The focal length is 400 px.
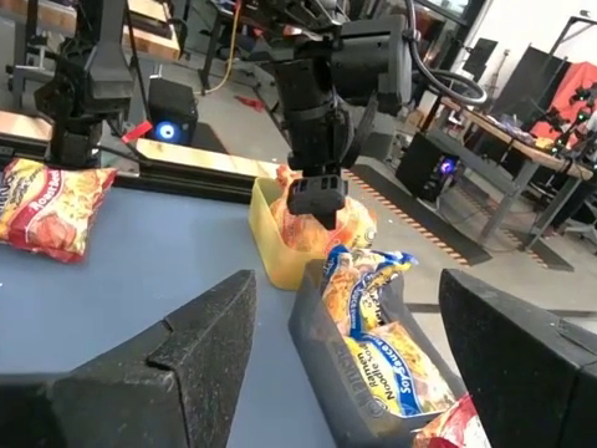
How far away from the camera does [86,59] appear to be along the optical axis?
1.556ft

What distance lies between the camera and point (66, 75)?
0.483 m

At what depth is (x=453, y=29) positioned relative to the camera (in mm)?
4776

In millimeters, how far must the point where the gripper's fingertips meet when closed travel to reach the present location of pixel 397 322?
367

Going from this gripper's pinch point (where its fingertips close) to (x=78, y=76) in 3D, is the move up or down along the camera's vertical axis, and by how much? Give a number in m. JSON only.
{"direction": "up", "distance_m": 0.189}

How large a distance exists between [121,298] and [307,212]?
0.209 meters

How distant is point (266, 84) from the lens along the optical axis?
174.13 inches

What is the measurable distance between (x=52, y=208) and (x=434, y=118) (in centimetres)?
414.4

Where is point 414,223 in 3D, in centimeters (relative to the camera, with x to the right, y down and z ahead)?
(90.0, -0.5, 308.2)

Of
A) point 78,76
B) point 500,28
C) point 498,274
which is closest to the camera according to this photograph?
point 78,76

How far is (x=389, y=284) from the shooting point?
1.617ft

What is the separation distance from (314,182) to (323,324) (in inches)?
5.49

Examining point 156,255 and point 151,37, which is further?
point 151,37

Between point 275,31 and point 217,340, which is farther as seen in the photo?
point 275,31

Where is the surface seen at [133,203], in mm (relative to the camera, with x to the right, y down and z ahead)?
(-225, -28, 567)

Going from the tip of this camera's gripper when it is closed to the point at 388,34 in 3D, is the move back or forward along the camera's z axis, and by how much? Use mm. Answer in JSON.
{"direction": "forward", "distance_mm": 231}

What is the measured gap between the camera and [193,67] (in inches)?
153.96

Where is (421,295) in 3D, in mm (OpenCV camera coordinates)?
(686, 399, 2227)

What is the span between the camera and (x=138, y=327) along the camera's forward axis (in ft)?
1.293

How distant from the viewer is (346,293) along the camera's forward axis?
0.422 meters

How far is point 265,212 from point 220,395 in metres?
0.489

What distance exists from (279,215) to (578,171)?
3315 mm

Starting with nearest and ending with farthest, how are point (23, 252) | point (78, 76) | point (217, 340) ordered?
point (217, 340)
point (23, 252)
point (78, 76)

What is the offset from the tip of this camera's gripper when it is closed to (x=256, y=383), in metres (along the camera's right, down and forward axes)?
(-0.055, 0.133, 0.276)

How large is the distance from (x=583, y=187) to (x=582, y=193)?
0.068 m

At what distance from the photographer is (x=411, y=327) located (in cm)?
44.9

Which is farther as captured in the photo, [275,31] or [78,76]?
[78,76]
